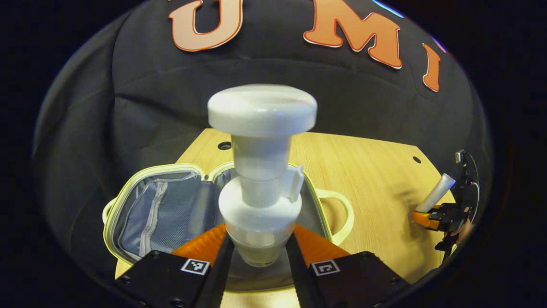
Operator: camera to the spot at <345, 206> longer than camera to the spot at <381, 185>? Yes or no?
Robot: No.
Operator: How far from the camera would you say the spot at <311, 54> is? In cm, please. No need to be exact. Reply in plain English.
Robot: In this image, the depth of the spot at <311, 54> is roughly 38 centimeters.
Operator: the depth at the spot at <248, 72>? In cm, please. No need to be exact. Reply in plain English.
Robot: From the lens, the spot at <248, 72> is about 43 centimeters away.
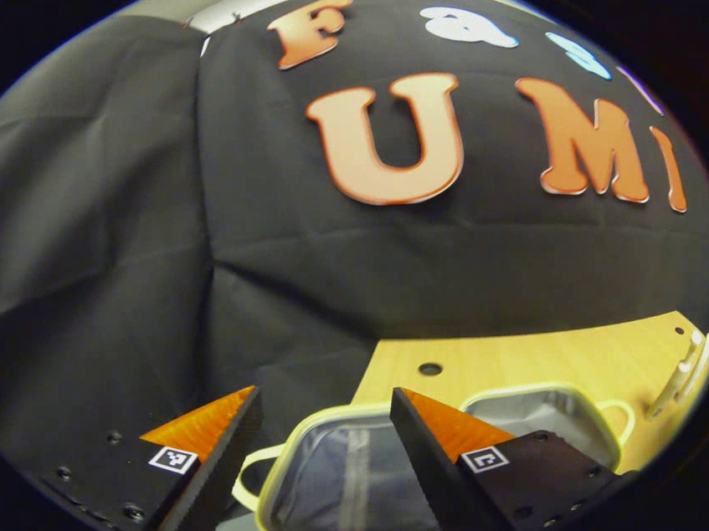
Operator: camera to the spot at <182, 424> longer than camera to the spot at <127, 354>? Yes or no?
Robot: No.
Operator: How far from the camera would you say the spot at <424, 181> is? In cm, please. No need to be exact. Reply in plain English.
Robot: In this image, the depth of the spot at <424, 181> is roughly 49 centimeters.
Operator: the depth at the spot at <330, 99>? In cm, please. No need to be exact. Reply in plain English.
Robot: From the lens, the spot at <330, 99> is about 46 centimeters away.
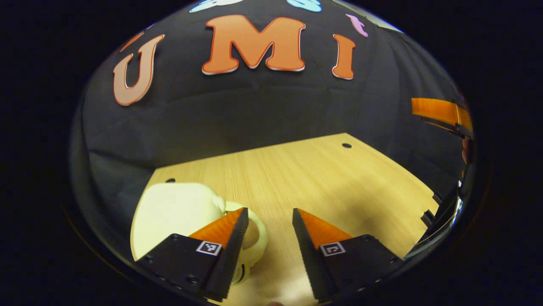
Operator: camera to the spot at <221, 229> longer than camera to the spot at <201, 135>? Yes or no?
Robot: No.
Operator: How far from the camera would you say the spot at <266, 100> is? In cm, please. No need to be exact. Reply in plain English.
Robot: In this image, the depth of the spot at <266, 100> is roughly 49 centimeters.
Operator: the depth at the spot at <223, 190>? In cm, please. No need to be exact. Reply in plain English.
Robot: From the lens, the spot at <223, 190> is about 42 centimeters away.
